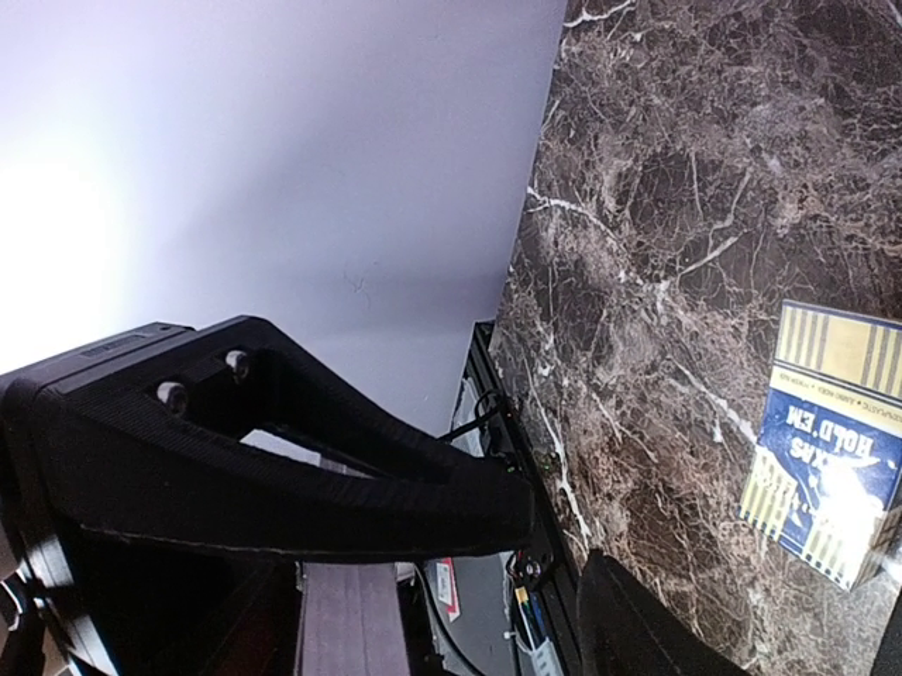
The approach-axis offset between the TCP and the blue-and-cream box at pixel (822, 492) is 1.1 inches.
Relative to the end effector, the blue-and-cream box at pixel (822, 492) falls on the right.
